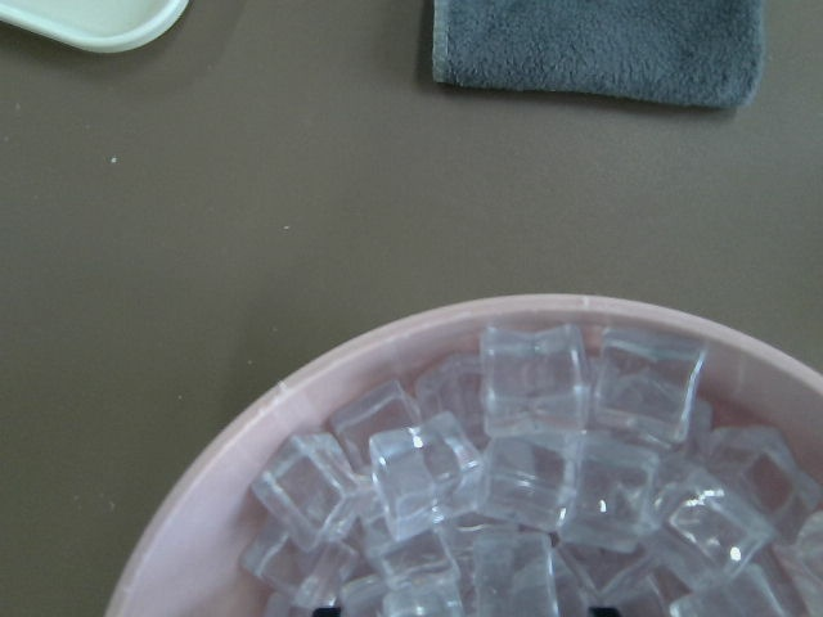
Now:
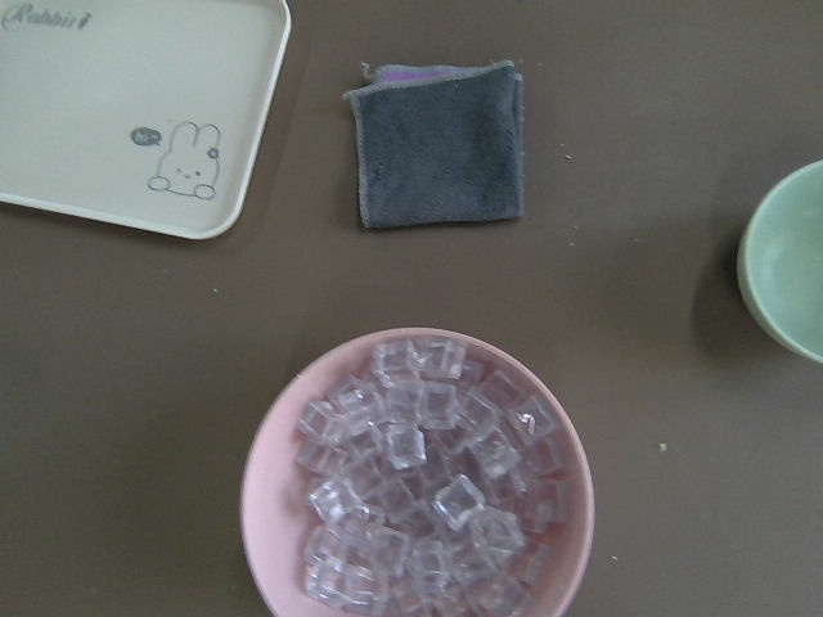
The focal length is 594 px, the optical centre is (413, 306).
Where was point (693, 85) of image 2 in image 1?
out of view
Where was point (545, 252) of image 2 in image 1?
[777, 185]
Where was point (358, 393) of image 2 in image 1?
[413, 436]
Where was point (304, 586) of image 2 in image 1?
out of view
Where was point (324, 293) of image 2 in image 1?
[334, 199]
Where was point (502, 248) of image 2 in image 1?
[695, 164]
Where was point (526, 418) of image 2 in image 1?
out of view
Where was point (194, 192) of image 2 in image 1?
out of view
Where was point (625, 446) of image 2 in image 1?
out of view
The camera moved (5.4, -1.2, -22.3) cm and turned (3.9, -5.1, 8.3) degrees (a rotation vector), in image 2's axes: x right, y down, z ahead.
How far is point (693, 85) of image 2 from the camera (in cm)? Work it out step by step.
Match in image 1: out of view, so can't triangulate
Depth by eye ≈ 44.5 cm
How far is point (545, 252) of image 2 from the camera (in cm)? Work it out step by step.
Match in image 1: (777, 185)
Lens distortion: small
With the camera's turn undone = (777, 185) rotated by (-3.9, 5.1, -8.3) degrees = (828, 163)
Parallax in x = 828 - 545 = 283 px
Pixels from centre = 828 - 413 = 415 px
Depth = (focal length * move right - pixels from centre * move ahead) / parallax = (594 * 5.4 - 415 * (-22.3)) / 283 = (3207.6 - (-9254.5)) / 283 = 12462.1 / 283 = 44.0 cm
